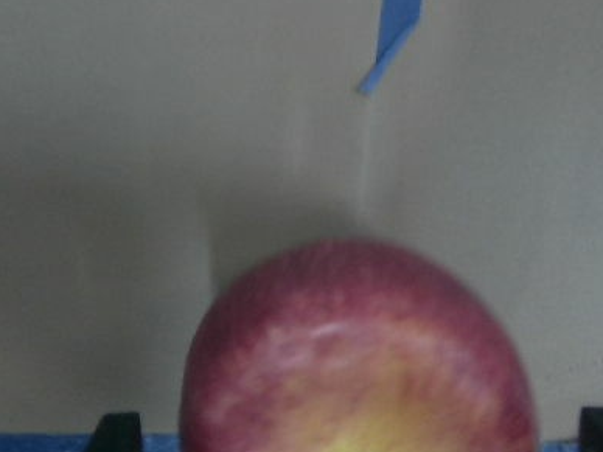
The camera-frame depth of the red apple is 0.125 metres.
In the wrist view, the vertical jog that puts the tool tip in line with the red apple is 0.020 metres up.
